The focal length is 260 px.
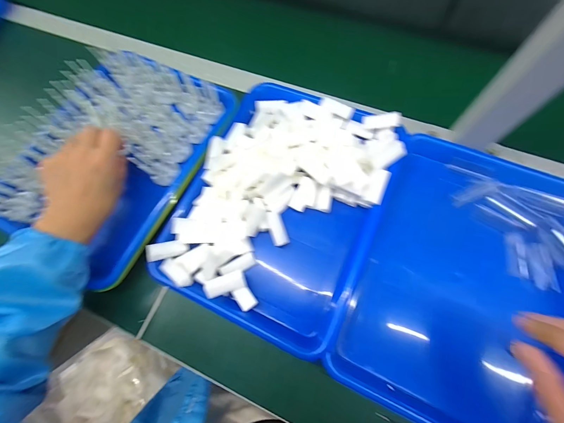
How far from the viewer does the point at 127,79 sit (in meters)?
0.399

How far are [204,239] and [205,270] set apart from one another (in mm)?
40

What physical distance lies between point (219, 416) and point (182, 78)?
480 mm

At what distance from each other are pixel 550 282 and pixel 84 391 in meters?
0.906

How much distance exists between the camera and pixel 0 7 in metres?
0.532

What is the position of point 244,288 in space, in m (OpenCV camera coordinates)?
(-0.046, 0.095, 0.321)

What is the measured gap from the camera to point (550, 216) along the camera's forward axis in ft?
1.029

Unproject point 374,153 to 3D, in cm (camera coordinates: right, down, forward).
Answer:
(12.1, -7.7, 34.4)

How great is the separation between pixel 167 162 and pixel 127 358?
0.551 metres

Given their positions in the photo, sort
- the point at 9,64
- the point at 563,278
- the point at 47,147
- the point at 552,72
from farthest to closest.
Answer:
the point at 9,64 → the point at 47,147 → the point at 563,278 → the point at 552,72

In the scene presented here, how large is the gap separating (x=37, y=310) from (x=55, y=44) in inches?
25.91

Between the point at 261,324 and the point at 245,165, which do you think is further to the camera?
the point at 245,165

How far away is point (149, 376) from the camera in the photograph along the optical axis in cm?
60.4

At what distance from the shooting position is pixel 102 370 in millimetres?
618

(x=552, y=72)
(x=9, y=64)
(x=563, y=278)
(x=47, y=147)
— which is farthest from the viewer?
(x=9, y=64)

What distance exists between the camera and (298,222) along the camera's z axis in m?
0.353

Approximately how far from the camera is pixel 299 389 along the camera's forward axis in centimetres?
32.6

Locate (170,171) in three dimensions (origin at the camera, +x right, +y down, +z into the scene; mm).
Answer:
(-160, -58, 375)

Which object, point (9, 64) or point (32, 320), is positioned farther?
point (9, 64)

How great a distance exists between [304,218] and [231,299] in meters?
0.138

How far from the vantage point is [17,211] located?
379 mm

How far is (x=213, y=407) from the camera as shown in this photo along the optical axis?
14.50 inches
